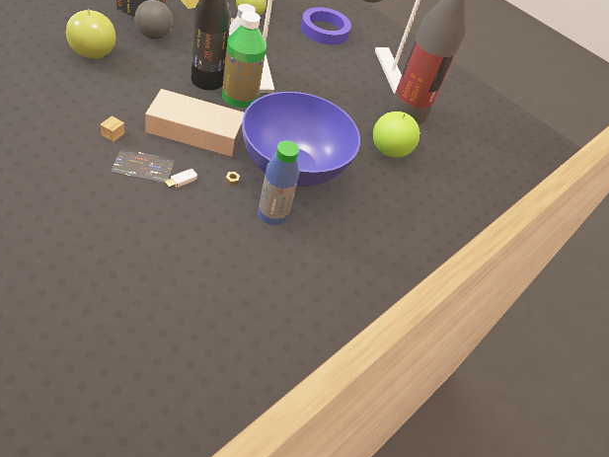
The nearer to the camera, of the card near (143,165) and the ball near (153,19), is the card.
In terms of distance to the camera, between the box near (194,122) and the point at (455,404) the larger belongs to the point at (455,404).
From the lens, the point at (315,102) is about 38.4 in away.
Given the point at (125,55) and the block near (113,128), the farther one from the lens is the point at (125,55).
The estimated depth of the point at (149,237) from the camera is 32.0 in.
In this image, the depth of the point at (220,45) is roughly 38.8 in.
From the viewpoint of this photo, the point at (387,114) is 39.1 in away.
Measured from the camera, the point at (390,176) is 39.2 in away.
